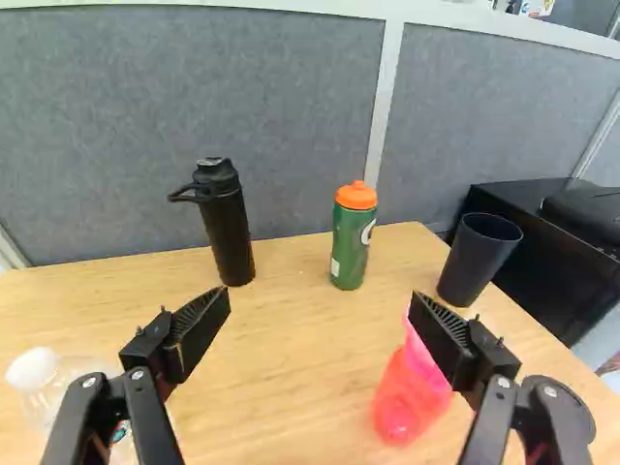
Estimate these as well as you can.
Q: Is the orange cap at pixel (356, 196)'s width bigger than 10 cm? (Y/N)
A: N
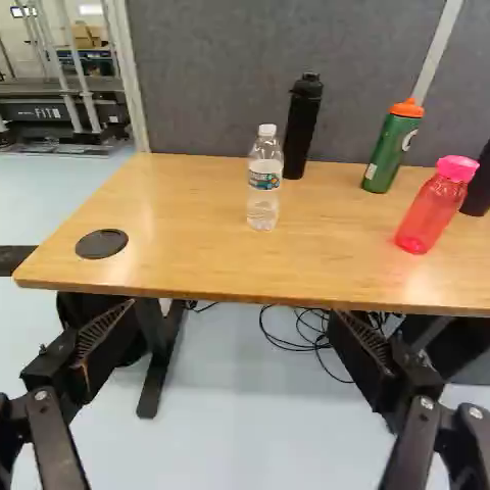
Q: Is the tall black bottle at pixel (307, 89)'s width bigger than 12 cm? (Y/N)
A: N
